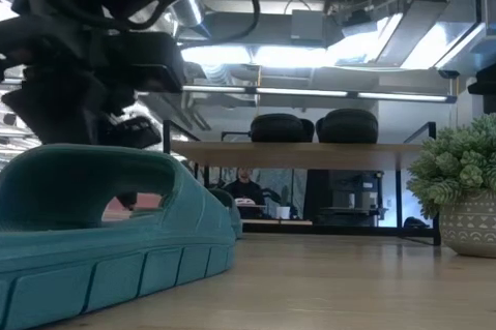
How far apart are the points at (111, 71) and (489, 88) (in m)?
0.45
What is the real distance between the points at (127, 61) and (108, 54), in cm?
1.6
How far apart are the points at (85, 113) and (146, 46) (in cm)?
7.7
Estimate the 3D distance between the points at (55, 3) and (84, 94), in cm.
11.1
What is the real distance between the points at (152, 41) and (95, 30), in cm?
4.9
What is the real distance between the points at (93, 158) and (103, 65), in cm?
7.9
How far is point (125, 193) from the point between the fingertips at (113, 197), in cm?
2.8
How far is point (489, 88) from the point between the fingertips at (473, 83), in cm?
3.8
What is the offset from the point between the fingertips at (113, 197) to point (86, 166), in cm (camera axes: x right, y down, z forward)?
-0.3, -2.3, -3.1
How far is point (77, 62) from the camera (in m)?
0.22
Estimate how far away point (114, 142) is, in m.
0.32
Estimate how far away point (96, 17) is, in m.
0.30
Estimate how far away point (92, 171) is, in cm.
23.9
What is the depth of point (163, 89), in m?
0.31
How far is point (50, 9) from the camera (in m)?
0.28
